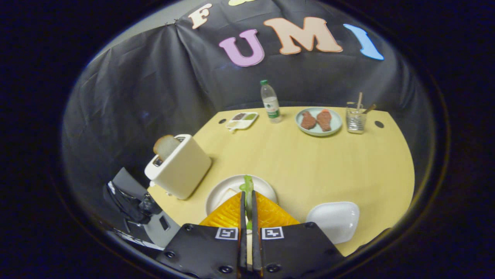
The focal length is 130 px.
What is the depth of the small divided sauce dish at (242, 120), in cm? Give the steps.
True size ≈ 16.2 cm
Edge pixels: (227, 122), (256, 119)
Size in the image = √((256 − 227)² + (122 − 119)²) = 29 px
Distance from the camera = focal length × true size ÷ size in the image = 130 × 16.2 ÷ 29 = 72.6 cm
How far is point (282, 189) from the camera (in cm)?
32.5
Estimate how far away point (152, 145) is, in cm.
74.7
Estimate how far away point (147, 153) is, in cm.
71.8
